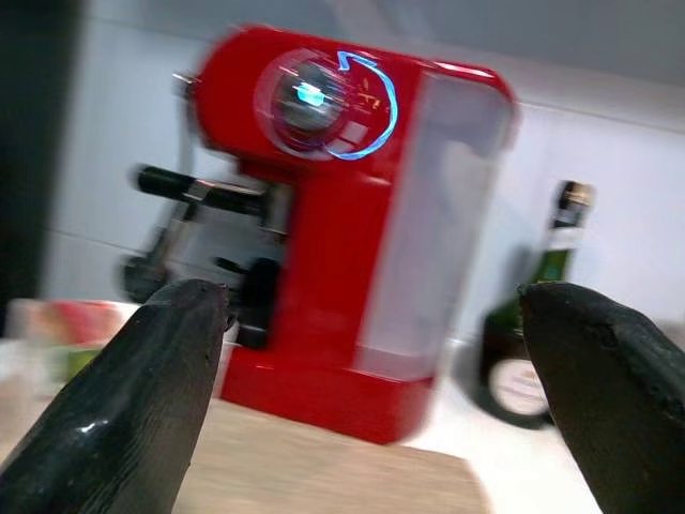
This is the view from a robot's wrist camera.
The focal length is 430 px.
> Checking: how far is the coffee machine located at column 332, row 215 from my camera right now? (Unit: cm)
31.4 cm from the camera.
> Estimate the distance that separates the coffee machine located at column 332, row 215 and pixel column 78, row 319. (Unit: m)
It comes to 0.170 m.
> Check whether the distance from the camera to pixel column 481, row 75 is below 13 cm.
no
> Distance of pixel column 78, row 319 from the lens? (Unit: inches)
9.3 in or so.
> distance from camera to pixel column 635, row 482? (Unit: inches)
I'd estimate 2.6 in.
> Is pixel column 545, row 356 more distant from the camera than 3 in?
yes
